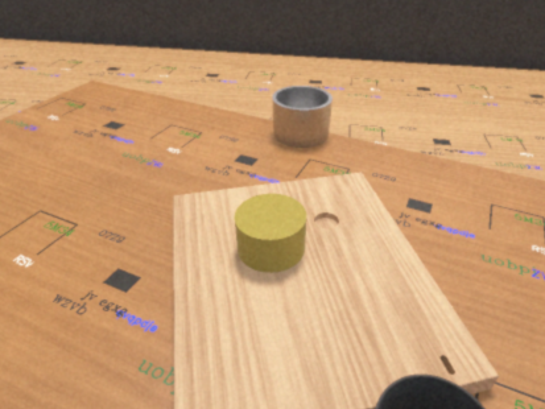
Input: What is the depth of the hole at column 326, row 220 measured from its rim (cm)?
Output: 0.6 cm
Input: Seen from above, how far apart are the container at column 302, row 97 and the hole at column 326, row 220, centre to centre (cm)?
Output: 17.0 cm
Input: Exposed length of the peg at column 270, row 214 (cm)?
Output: 3.1 cm
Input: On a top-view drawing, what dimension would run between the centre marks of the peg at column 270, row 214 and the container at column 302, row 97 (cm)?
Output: 20.1 cm
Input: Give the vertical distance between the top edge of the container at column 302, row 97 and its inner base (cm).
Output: 3.8 cm
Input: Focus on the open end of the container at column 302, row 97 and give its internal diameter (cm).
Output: 5.8 cm
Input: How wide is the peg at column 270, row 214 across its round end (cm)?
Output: 4.9 cm
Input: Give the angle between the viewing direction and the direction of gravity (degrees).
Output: 52 deg
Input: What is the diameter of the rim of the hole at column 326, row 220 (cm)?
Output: 2.0 cm
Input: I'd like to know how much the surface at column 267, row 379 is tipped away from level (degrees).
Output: 0 deg
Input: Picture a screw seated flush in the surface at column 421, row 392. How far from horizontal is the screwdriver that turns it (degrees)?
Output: 2 deg
